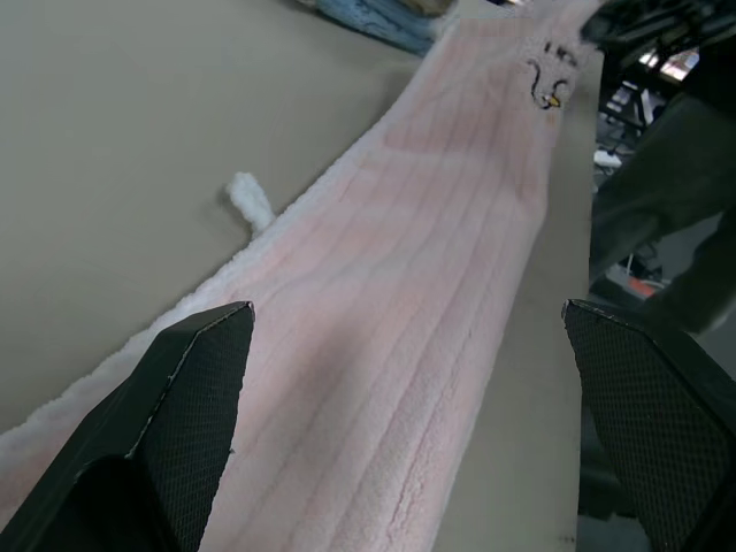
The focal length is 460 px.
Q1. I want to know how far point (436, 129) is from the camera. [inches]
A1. 10.9

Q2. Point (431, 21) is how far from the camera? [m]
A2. 0.371

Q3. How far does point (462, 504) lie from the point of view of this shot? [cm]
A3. 14.7

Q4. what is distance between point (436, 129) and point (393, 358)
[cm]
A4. 16.3

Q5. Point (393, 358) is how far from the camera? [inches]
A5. 6.8

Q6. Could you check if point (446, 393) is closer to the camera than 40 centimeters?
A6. Yep

